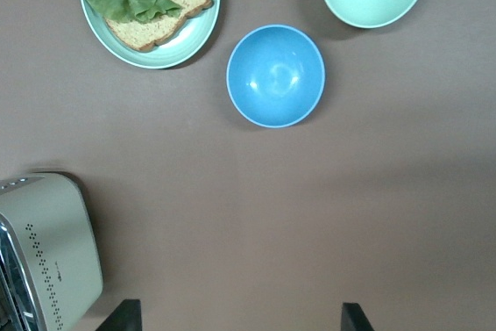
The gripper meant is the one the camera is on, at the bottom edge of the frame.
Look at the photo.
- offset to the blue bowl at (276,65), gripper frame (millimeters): right by 29, up by 218, forward by 353
